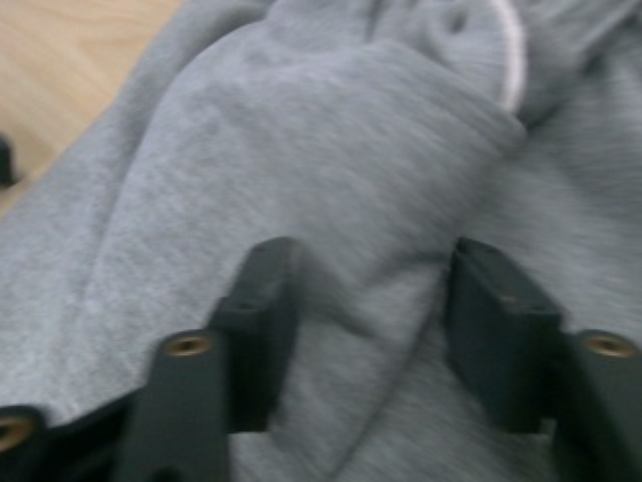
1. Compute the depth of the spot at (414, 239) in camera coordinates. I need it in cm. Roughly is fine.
9 centimeters
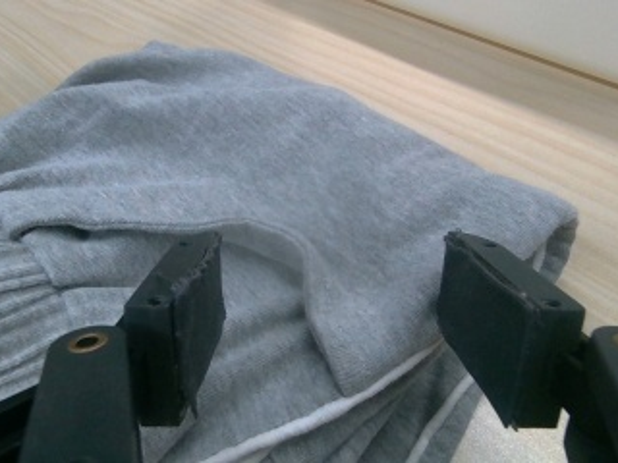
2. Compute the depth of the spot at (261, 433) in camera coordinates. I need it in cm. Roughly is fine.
8 centimeters
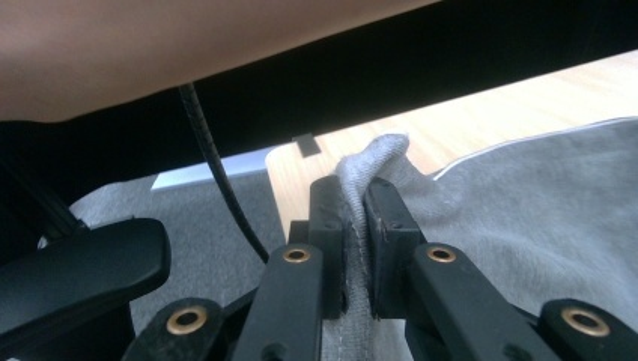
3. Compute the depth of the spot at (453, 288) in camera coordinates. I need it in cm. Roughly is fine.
6 centimeters
